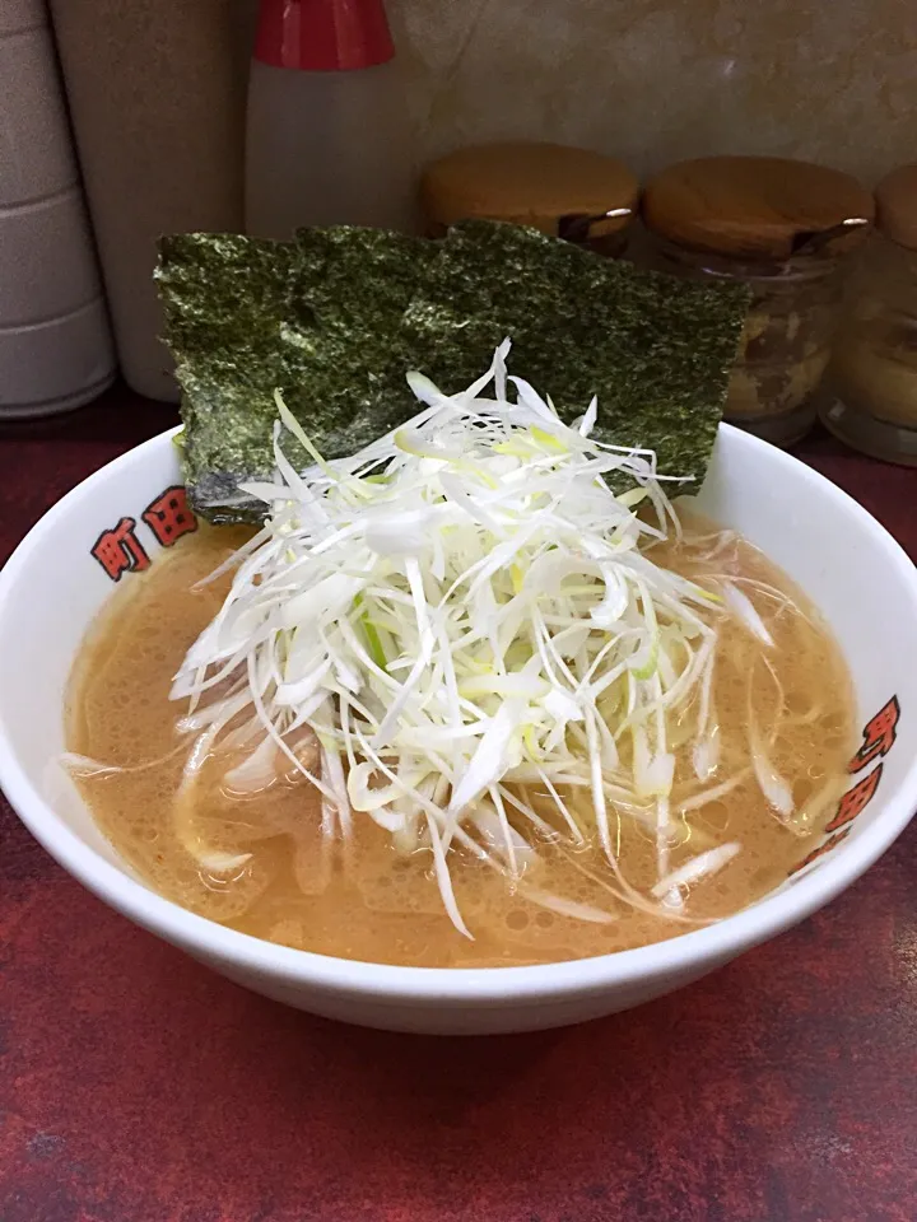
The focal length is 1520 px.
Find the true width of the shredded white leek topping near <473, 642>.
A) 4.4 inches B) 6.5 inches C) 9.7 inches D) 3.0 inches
A
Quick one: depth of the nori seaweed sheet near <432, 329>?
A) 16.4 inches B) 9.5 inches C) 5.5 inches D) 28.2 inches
A
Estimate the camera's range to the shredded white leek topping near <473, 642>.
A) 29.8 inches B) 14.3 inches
B
